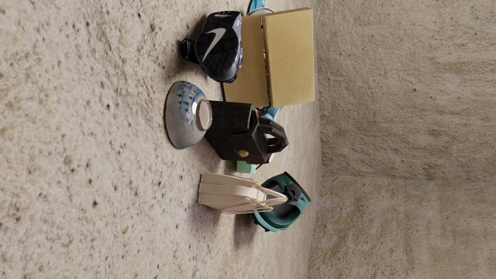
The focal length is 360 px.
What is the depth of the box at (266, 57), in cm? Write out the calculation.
Opposite edges: (275, 11), (274, 107)
Physical size ~ 25.5 cm
Size in pixels = sqrt((275 - 274)**2 + (107 - 11)**2) = 96 px
Distance = focal length * physical size / size in pixels = 360 * 25.5 / 96 = 95.6 cm
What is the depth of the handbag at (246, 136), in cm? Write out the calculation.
Opposite edges: (204, 136), (286, 136)
Physical size ~ 20.7 cm
Size in pixels = 286 - 204 = 82 px
Distance = focal length * physical size / size in pixels = 360 * 20.7 / 82 = 90.9 cm
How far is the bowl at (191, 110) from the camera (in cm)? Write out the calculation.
Opposite edges: (183, 80), (183, 149)
Physical size ~ 14.5 cm
Size in pixels = 149 - 80 = 69 px
Distance = focal length * physical size / size in pixels = 360 * 14.5 / 69 = 75.7 cm
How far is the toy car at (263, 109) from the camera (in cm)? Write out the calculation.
Opposite edges: (267, 67), (257, 114)
Physical size ~ 15.4 cm
Size in pixels = sqrt((267 - 257)**2 + (114 - 67)**2) = 48 px
Distance = focal length * physical size / size in pixels = 360 * 15.4 / 48 = 115.5 cm
